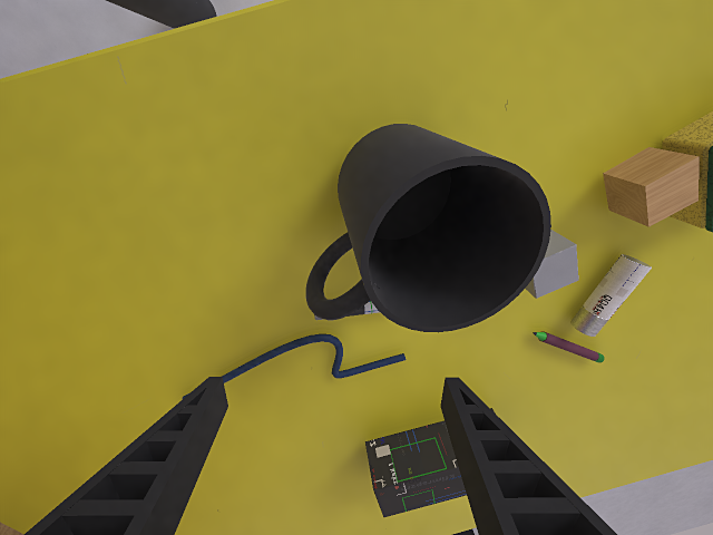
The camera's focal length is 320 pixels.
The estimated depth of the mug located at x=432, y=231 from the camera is 21.0 centimetres.
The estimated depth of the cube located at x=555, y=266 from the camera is 21.6 centimetres.
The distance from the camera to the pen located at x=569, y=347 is 29.5 centimetres.
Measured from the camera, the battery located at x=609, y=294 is 25.8 centimetres away.
